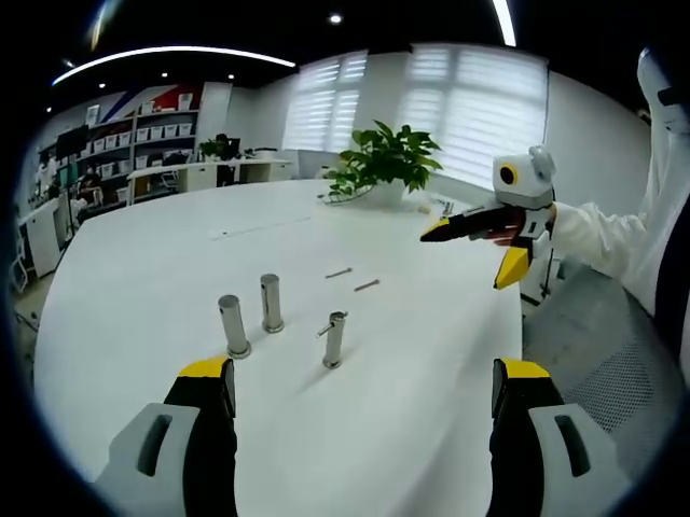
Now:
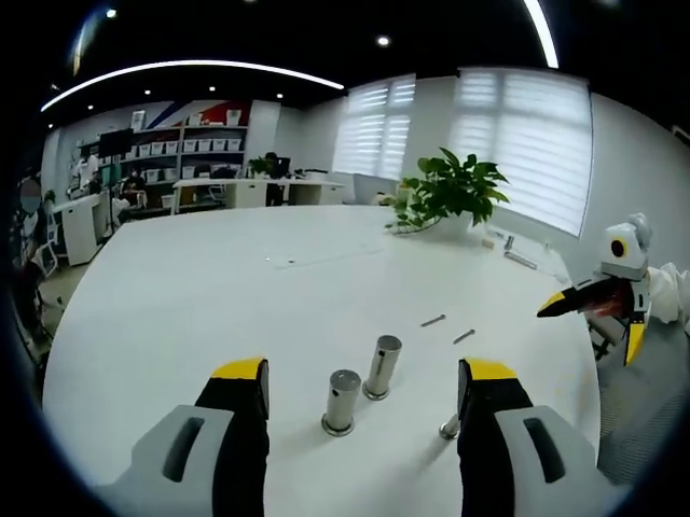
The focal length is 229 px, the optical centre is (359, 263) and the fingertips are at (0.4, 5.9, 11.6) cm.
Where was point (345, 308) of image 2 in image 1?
[265, 266]
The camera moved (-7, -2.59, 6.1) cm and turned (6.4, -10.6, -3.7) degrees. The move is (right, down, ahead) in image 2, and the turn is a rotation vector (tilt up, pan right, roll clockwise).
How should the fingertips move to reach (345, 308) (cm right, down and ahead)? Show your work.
Same point in image 1: (265, 266)
Lens distortion: too large to triangulate
Depth by eye ≈ 31.9 cm
Right of the camera = (x - centre x) × depth / focal length = (345 - 359) × 31.9 / 229 = -2.0 cm
Down from the camera = (y - centre y) × depth / focal length = (308 - 263) × 31.9 / 229 = 6.3 cm
Offset = (right, down, depth) - fingertips = (-2.0, 6.3, 31.9) - (0.4, 5.9, 11.6) = (-2.4, 0.4, 20.3) cm
Would the fingertips close on that exact spot? no
